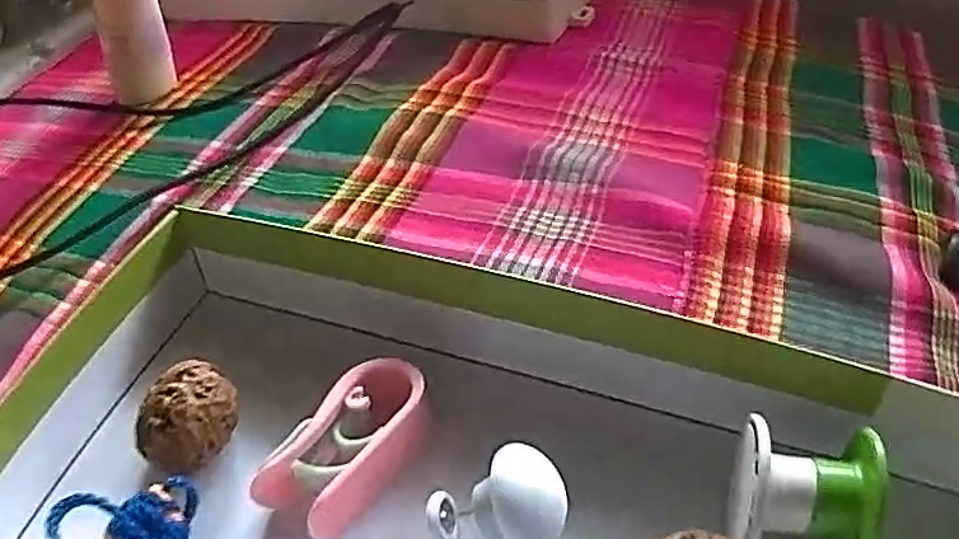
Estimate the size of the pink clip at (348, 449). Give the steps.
Actual size ≈ 4.4 cm
Edges: (298, 505), (418, 373)
Size in pixels = √((418 - 298)² + (505 - 373)²) = 178 px
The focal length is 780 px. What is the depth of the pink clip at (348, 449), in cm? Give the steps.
Depth = focal length · actual size / size in pixels = 780 · 4.4 / 178 = 19.3 cm
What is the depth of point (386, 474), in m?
0.188
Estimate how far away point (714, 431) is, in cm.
19.8
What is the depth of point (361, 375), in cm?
19.3
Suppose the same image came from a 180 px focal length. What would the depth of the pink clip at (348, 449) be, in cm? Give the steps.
Depth = focal length · actual size / size in pixels = 180 · 4.4 / 178 = 4.4 cm
